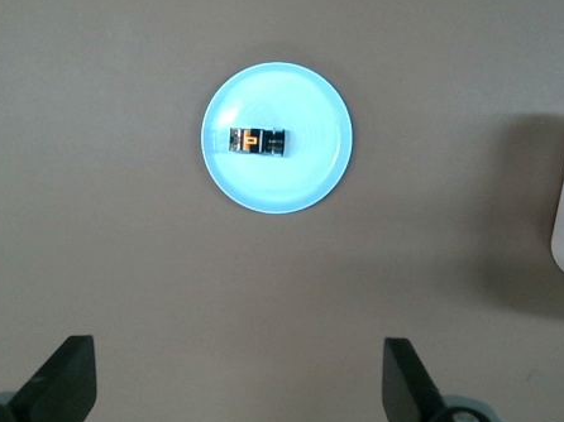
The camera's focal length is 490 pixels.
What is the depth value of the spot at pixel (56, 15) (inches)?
23.4 in
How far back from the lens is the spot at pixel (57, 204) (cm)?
62.3 cm
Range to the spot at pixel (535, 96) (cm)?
61.3 cm
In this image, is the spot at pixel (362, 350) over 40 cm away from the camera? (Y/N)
Y
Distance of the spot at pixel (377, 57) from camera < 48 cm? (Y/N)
N
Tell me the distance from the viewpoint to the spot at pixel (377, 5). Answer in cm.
59.8 cm
